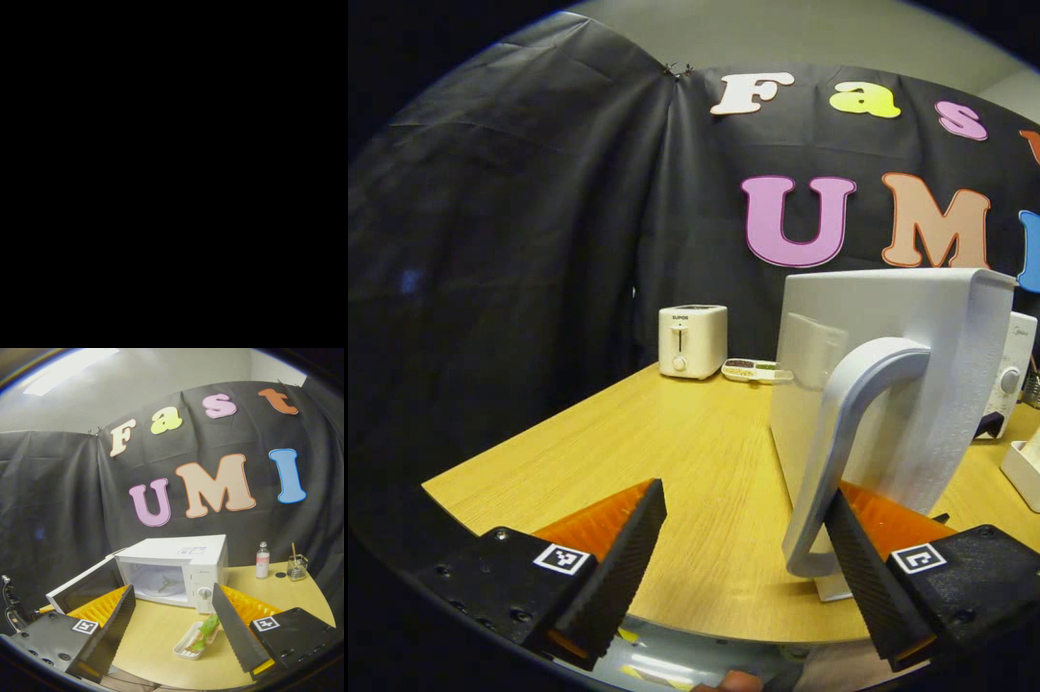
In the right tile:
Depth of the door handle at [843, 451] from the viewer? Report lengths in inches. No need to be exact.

The door handle at [843, 451] sits about 4 in away.

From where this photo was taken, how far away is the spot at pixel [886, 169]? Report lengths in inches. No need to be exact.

22 in or so.

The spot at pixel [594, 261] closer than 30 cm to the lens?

No.

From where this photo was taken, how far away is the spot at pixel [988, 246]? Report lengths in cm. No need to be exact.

Roughly 49 cm.

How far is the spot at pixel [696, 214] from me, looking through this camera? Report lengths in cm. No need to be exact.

It's 83 cm away.

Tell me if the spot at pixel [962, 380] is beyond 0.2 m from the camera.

No.

